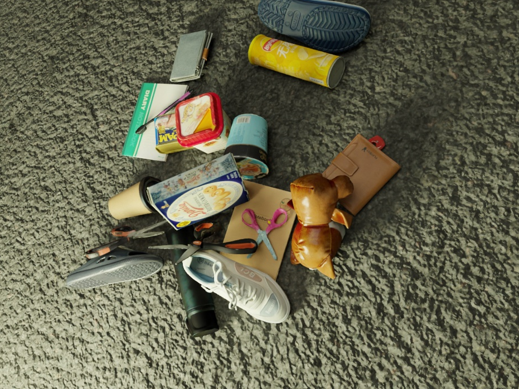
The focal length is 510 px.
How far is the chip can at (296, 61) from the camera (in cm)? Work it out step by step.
Edge pixels: (249, 46), (343, 74)
True size across the line of sight ≈ 22.1 cm
Size in the image = √((343 − 249)² + (74 − 46)²) = 98 px
Depth = focal length × true size ÷ size in the image = 510 × 22.1 ÷ 98 = 115.0 cm
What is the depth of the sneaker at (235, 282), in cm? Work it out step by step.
Edge pixels: (181, 262), (290, 309)
True size across the line of sight ≈ 23.9 cm
Size in the image = √((290 − 181)² + (309 − 262)²) = 119 px
Depth = focal length × true size ÷ size in the image = 510 × 23.9 ÷ 119 = 102.4 cm
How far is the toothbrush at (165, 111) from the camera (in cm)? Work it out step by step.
Edge pixels: (136, 133), (190, 90)
True size across the line of sight ≈ 17.7 cm
Size in the image = √((190 − 136)² + (133 − 90)²) = 69 px
Depth = focal length × true size ÷ size in the image = 510 × 17.7 ÷ 69 = 130.8 cm
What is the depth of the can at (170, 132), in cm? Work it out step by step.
Edge pixels: (159, 116), (175, 152)
True size across the line of sight ≈ 9.7 cm
Size in the image = √((175 − 159)² + (152 − 116)²) = 39 px
Depth = focal length × true size ÷ size in the image = 510 × 9.7 ÷ 39 = 126.8 cm
